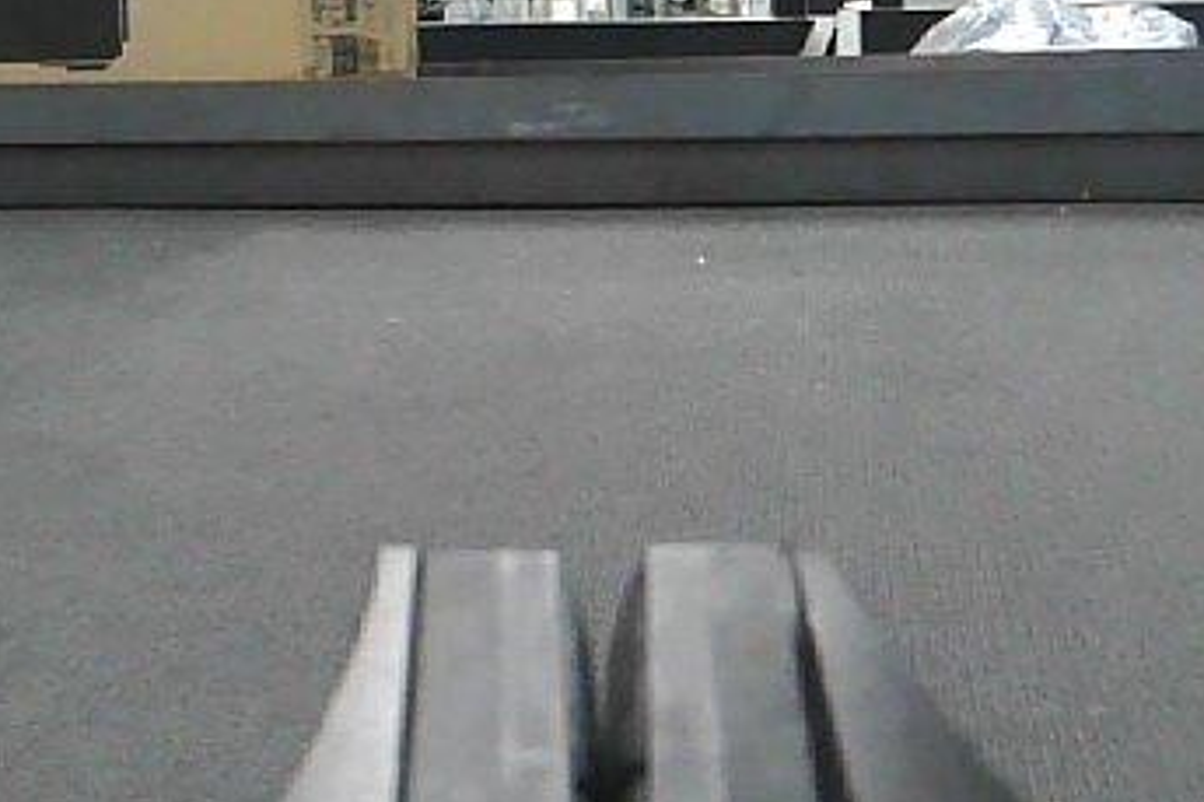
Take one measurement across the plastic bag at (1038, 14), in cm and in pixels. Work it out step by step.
True span ≈ 20.3 cm
Opposite edges: (942, 18), (1166, 11)
Apparent span = √((1166 - 942)² + (18 - 11)²) = 224 px
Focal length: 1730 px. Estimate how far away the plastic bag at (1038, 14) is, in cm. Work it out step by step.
Depth = focal length · true span / apparent span = 1730 · 20.3 / 224 = 156.8 cm
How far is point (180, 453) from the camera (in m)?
0.645
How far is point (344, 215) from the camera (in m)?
0.979
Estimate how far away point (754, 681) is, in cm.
9.4
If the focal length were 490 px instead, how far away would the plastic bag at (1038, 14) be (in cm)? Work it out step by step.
Depth = focal length · true span / apparent span = 490 · 20.3 / 224 = 44.4 cm
